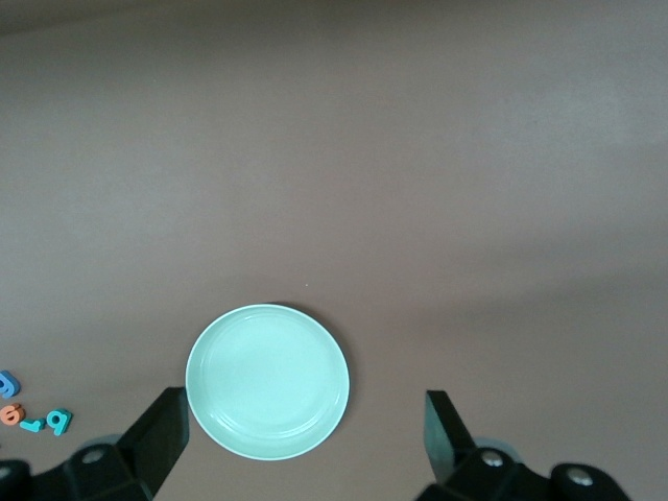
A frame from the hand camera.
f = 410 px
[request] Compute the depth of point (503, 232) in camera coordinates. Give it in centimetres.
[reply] Close to 48.0 centimetres.
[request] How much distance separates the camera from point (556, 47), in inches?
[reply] It's 17.9 inches away.
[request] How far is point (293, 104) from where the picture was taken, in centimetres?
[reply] It's 47.3 centimetres away.
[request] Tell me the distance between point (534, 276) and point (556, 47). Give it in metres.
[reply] Approximately 0.264 metres.
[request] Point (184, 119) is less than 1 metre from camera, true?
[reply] Yep
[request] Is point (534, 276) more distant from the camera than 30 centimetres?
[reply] Yep
